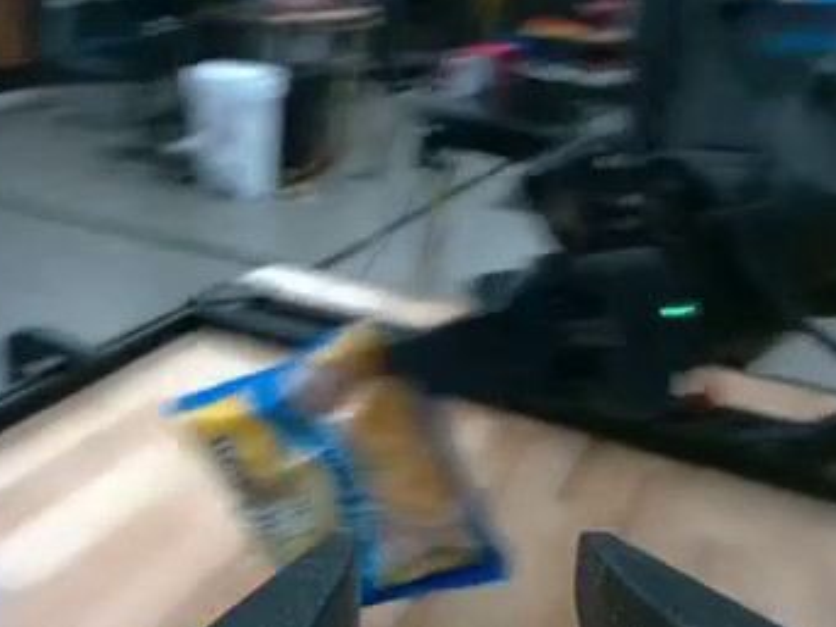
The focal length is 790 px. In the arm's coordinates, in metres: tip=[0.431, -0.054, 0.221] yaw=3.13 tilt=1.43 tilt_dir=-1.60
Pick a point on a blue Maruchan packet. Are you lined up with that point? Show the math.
Blue Maruchan packet: pixel (325, 440)
Spot straight below the gripper: below the picture
Error right in the picture ≈ -0.031 m
Error up in the picture ≈ 0.208 m
Picture right, in the arm's axes = (cos(yaw), sin(yaw)) = (cos(3.13), sin(3.13)) = (-1.000, 0.012)
Picture up, in the arm's axes = (-sin(yaw), cos(yaw)) = (-0.012, -1.000)
Move = error right · picture right + error up · picture up = -0.031 · (-1.000, 0.012) + 0.208 · (-0.012, -1.000) = (0.029, -0.208) m
Goal = tip + move = (0.431, -0.054) + (0.029, -0.208) = (0.460, -0.262) m
Length of the move = √(0.029² + (-0.208)²) = 0.210 m
Lined up (within 0.02 m)? 0.210 ≥ 0.02, so no
